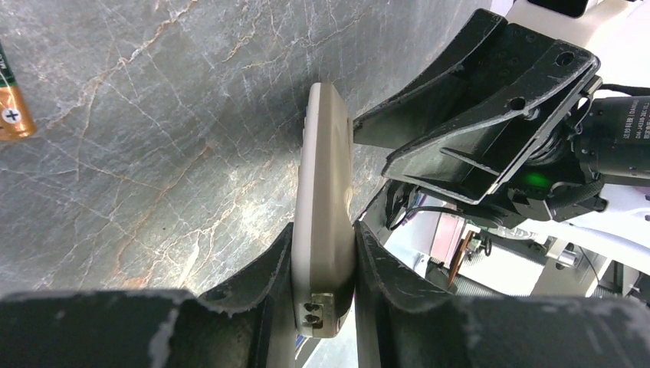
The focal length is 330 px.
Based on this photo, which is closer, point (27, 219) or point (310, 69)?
point (27, 219)

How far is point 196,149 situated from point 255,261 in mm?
70

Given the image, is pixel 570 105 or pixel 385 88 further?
pixel 385 88

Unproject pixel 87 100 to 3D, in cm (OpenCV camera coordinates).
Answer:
(-7.5, -2.6, 10.1)

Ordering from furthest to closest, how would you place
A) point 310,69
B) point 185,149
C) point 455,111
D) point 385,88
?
point 385,88 > point 455,111 > point 310,69 > point 185,149

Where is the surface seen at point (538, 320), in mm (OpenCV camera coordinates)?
(21, 13, 32)

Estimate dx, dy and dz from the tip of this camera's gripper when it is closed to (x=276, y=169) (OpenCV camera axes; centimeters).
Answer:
(-3.0, -2.8, 4.6)

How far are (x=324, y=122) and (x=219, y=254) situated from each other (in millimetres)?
92

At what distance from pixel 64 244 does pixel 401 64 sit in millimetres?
276

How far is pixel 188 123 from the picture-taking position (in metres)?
0.134

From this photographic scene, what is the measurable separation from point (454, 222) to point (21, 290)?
0.859m

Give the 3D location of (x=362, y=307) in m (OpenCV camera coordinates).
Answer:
(0.009, 0.036, 0.097)

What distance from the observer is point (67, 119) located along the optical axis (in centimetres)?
9.8

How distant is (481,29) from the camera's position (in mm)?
206

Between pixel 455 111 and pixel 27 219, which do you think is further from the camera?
pixel 455 111

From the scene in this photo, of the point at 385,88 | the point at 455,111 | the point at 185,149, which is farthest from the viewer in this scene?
the point at 385,88

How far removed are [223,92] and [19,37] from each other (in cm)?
6.8

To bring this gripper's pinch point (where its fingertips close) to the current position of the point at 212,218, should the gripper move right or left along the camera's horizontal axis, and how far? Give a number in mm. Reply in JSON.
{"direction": "left", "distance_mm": 57}

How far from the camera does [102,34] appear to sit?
98mm

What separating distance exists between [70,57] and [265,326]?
3.70 inches

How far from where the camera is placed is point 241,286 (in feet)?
0.253

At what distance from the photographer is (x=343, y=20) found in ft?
0.657

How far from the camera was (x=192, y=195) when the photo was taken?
0.149 meters

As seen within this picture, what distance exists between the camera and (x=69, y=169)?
103 mm

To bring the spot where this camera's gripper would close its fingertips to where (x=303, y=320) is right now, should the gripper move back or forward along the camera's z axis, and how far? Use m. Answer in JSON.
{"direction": "back", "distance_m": 0.045}

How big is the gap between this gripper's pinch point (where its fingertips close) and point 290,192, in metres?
0.074

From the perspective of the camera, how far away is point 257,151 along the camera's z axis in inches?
6.92
